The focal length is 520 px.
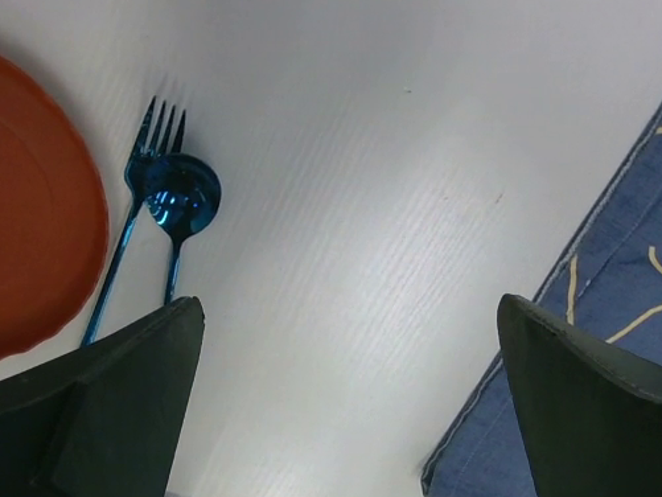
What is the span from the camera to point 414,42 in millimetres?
272

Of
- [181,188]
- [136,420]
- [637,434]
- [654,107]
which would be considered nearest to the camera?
[637,434]

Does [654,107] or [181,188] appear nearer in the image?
[181,188]

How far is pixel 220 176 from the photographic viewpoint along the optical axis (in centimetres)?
28.4

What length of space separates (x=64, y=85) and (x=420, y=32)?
0.18 metres

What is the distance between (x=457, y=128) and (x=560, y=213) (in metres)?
0.09

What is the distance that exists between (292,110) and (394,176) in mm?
68

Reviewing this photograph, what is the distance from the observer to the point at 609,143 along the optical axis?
30.5 cm

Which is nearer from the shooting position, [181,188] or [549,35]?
[181,188]

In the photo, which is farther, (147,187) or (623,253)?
(623,253)

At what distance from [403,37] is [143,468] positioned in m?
0.24

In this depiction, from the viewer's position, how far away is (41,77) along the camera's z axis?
0.26 m

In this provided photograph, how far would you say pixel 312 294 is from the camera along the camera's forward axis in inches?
12.38

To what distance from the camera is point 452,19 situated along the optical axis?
0.27 meters

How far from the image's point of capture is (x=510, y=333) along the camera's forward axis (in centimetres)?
13.6

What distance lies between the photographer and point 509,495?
38.3cm

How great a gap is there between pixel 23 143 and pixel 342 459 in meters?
0.28

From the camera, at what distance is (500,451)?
0.37 meters

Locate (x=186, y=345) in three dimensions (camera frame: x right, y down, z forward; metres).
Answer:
(-0.038, 0.026, 0.138)

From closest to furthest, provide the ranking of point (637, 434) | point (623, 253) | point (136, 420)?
point (637, 434) → point (136, 420) → point (623, 253)

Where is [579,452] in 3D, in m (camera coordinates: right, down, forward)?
(0.047, 0.039, 0.096)

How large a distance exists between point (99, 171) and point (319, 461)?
0.24 m

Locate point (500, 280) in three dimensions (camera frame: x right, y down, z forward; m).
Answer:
(0.108, 0.021, 0.327)
